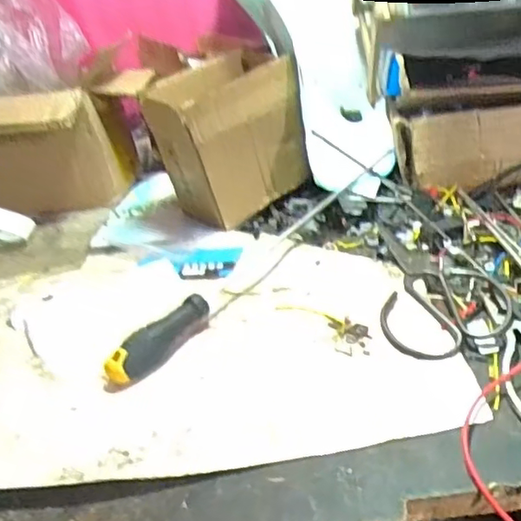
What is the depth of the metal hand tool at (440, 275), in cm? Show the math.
Edges: (379, 234), (510, 297)
Real size parallel to the image plane ≈ 12.7 cm
Size in the image = √((510 - 379)² + (297 - 234)²) = 145 px
Focal length ≈ 600 px
Distance = focal length × real size / size in the image = 600 × 12.7 / 145 = 52.6 cm
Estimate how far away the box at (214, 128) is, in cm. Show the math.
Edges: (208, 58), (268, 206)
Real size parallel to the image plane ≈ 17.9 cm
Size in the image = √((268 - 208)² + (206 - 58)²) = 160 px
Distance = focal length × real size / size in the image = 600 × 17.9 / 160 = 67.1 cm
